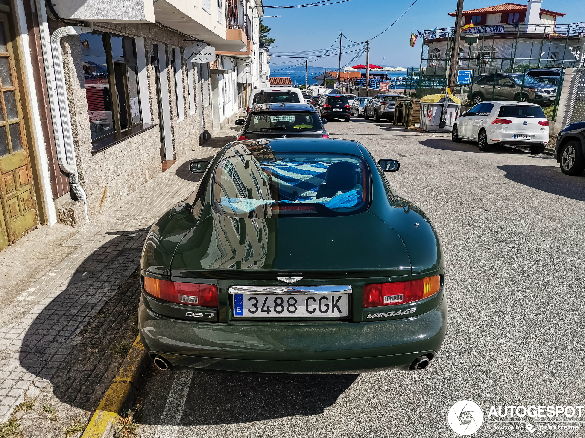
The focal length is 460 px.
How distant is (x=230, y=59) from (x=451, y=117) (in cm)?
1360

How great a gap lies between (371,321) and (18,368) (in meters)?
2.37

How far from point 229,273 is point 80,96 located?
482 centimetres

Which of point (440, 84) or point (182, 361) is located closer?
point (182, 361)

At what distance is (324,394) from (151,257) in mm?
1419

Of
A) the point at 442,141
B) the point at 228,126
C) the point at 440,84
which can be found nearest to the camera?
the point at 442,141

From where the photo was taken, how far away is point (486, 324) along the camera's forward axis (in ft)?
12.7

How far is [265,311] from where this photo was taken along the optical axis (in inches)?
95.8

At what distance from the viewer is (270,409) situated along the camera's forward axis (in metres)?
2.86

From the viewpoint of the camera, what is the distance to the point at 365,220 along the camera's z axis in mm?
2908

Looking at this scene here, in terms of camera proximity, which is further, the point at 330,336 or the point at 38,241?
the point at 38,241

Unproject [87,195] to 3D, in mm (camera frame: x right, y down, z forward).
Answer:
(-2805, -326, 6340)

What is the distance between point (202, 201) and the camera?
3.18 m

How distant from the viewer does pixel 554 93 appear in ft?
71.1

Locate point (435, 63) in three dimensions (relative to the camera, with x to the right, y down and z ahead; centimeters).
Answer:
(1216, -1330, 3956)

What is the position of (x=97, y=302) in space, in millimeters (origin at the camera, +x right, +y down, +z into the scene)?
(-1692, 729, 4027)

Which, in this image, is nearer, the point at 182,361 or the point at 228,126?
the point at 182,361

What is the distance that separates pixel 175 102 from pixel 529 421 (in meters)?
10.8

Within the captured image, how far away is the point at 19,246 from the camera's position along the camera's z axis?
5.14 m

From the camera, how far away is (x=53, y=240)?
5.48 metres

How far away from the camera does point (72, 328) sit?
361 cm

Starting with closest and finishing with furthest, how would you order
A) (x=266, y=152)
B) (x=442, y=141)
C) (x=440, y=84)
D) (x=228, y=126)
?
(x=266, y=152) < (x=442, y=141) < (x=228, y=126) < (x=440, y=84)

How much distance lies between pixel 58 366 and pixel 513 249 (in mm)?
4957
